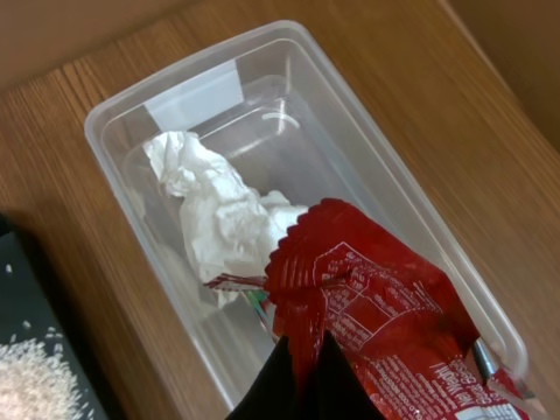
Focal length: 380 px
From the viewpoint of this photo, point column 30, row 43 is 0.375 m away.
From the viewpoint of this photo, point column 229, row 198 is 0.329 m away.
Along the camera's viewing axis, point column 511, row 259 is 0.361 m out.
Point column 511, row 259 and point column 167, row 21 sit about 0.444 m from each other.
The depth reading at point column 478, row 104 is 0.403 m.
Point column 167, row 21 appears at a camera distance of 0.427 m.
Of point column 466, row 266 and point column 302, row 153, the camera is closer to point column 466, row 266.
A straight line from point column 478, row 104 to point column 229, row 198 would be 0.294 m long.
